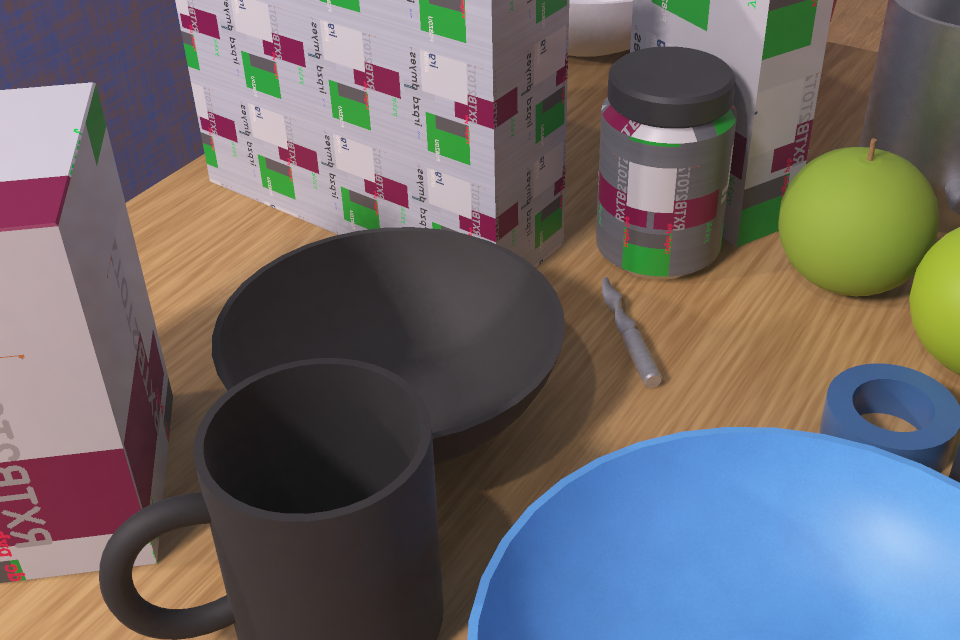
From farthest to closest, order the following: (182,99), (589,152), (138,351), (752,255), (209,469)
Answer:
(182,99) > (589,152) > (752,255) > (138,351) > (209,469)

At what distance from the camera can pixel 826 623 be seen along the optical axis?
1.311 feet

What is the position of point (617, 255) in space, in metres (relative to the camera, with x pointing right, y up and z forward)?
(0.067, 0.032, 0.566)

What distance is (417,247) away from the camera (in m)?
0.530

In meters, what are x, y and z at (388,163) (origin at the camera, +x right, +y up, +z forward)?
(-0.044, 0.075, 0.555)

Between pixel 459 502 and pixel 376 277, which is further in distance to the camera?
pixel 376 277

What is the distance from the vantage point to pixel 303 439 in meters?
0.406

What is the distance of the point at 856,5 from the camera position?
249.3 cm

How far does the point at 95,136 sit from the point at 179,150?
656 millimetres

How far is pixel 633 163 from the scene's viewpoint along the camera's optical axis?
53.0 centimetres

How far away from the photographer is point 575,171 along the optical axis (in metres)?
0.655

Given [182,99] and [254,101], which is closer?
[254,101]

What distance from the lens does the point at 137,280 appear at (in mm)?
455

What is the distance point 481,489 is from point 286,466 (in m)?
0.087

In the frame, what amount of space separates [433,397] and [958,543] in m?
0.215

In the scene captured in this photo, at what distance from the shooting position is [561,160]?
22.13 inches

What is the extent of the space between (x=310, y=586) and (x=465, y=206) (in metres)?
0.235
